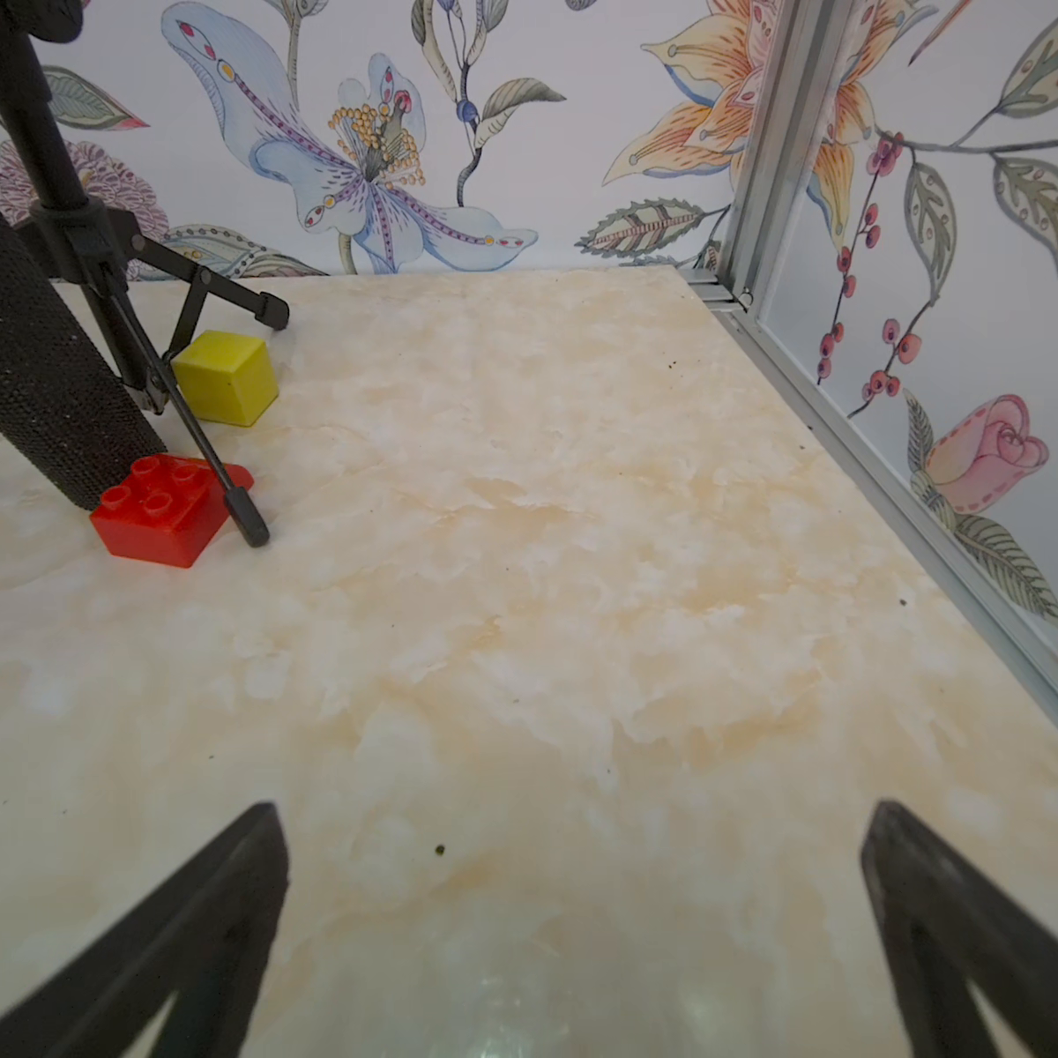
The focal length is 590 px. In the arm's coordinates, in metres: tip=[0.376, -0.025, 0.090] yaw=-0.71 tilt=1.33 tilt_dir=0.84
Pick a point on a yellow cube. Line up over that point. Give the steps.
Yellow cube: at (228, 375)
Going straight down, the gripper lands at: (550, 984)
Offset right in the picture ≈ -0.154 m
Offset up in the picture ≈ 0.196 m
Picture right, in the arm's axes = (cos(yaw), sin(yaw)) = (cos(-0.71), sin(-0.71)) = (0.758, -0.652)
Picture up, in the arm's axes = (-sin(yaw), cos(yaw)) = (0.652, 0.758)
Move = offset right · picture right + offset up · picture up = -0.154 · (0.758, -0.652) + 0.196 · (0.652, 0.758) = (0.011, 0.249) m
New position = tip + move = (0.376, -0.025) + (0.011, 0.249) = (0.387, 0.224) m
Length of the move = √(0.011² + 0.249²) = 0.249 m
Lined up to begin with (within 0.02 m)? 0.249 ≥ 0.02, so no
